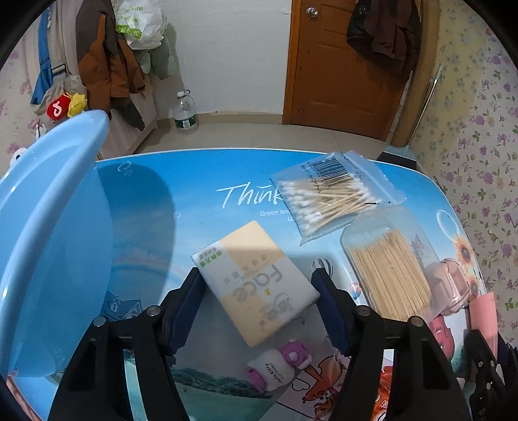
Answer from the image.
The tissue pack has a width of 4.4 cm.
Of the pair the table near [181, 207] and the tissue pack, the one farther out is the table.
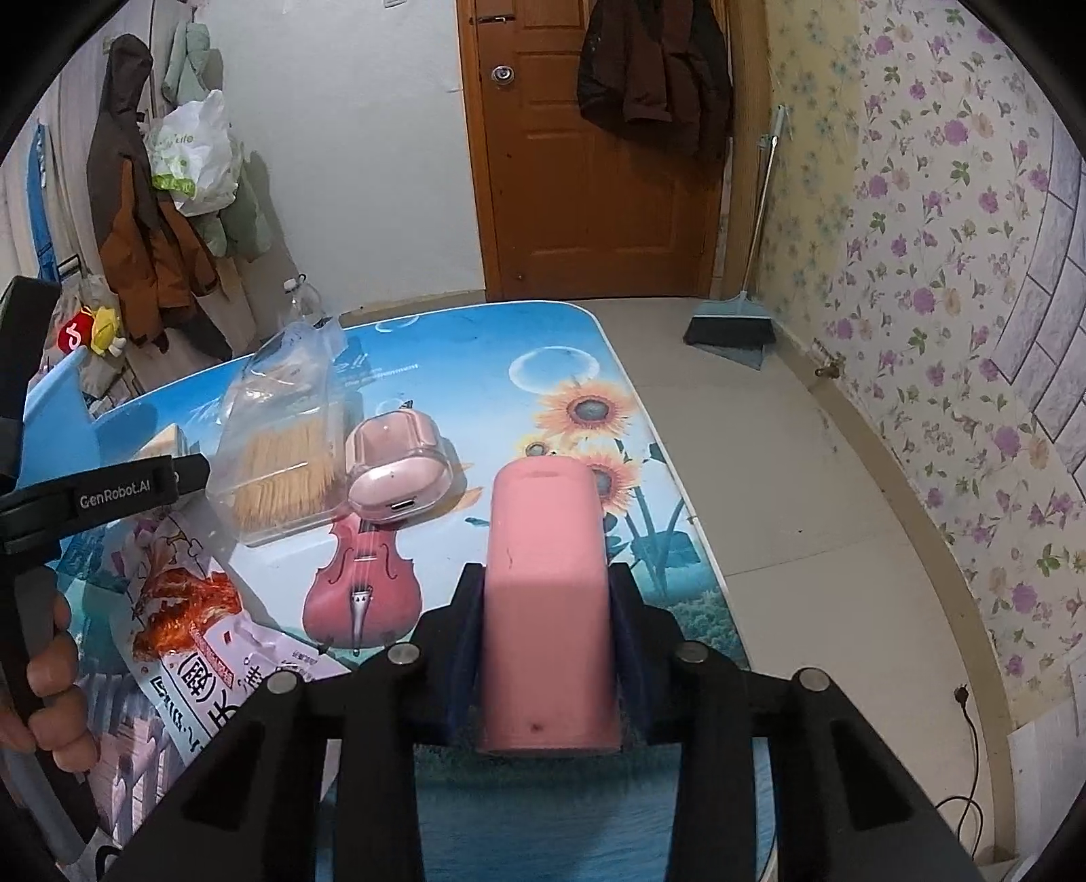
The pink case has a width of 3.2 cm.
